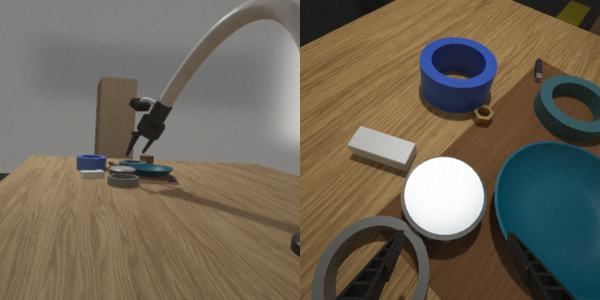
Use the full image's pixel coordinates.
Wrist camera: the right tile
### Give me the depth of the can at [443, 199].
19.5 centimetres.

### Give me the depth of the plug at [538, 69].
34.4 centimetres.

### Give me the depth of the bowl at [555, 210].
23.0 centimetres.

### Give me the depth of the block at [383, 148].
23.3 centimetres.

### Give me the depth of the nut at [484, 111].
29.4 centimetres.

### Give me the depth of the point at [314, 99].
28.8 centimetres.

